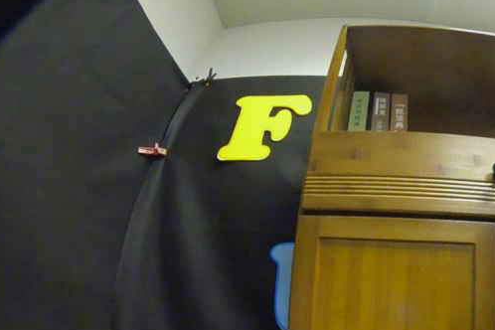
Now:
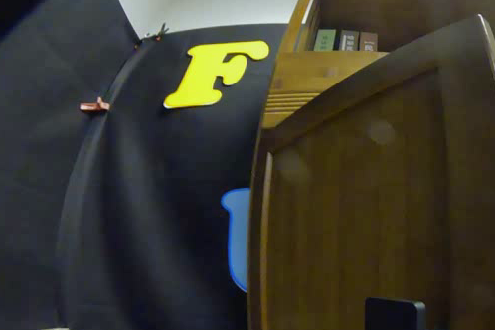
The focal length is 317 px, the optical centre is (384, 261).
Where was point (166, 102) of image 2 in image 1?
[219, 154]
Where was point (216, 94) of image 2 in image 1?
[265, 150]
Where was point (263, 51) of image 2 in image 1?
[306, 106]
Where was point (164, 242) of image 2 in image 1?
[217, 283]
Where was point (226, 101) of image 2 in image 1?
[274, 156]
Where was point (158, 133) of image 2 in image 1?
[213, 182]
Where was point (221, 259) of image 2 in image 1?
[268, 304]
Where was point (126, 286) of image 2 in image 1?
[179, 319]
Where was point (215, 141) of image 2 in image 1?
[264, 195]
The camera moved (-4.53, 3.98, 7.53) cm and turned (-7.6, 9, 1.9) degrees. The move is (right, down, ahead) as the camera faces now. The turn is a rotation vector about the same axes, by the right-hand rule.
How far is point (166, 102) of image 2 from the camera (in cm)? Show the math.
Match in image 1: (219, 154)
Lens distortion: too large to triangulate
Depth ≈ 63.5 cm
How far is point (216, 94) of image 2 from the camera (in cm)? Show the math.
Match in image 1: (265, 150)
Lens distortion: too large to triangulate
Depth ≈ 67.8 cm
